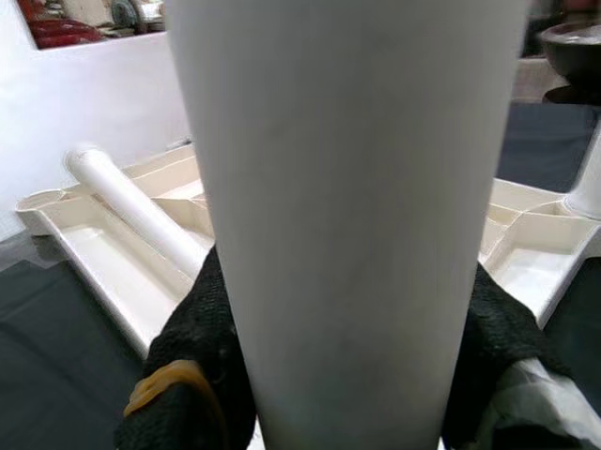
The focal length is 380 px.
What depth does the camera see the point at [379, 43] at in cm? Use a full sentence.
By my estimate, the point at [379, 43] is 4.4 centimeters from the camera.
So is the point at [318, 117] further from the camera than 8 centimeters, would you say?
no
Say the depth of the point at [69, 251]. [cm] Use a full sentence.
The camera sees the point at [69, 251] at a depth of 32.1 centimeters.
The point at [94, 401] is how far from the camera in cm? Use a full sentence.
The range from the camera to the point at [94, 401] is 22.1 centimeters.
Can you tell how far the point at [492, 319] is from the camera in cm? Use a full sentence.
From where the picture was taken, the point at [492, 319] is about 6.1 centimeters away.
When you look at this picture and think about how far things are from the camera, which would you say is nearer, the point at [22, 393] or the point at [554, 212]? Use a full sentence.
Comparing how far the point at [22, 393] and the point at [554, 212] are from the camera, the nearer is the point at [22, 393].
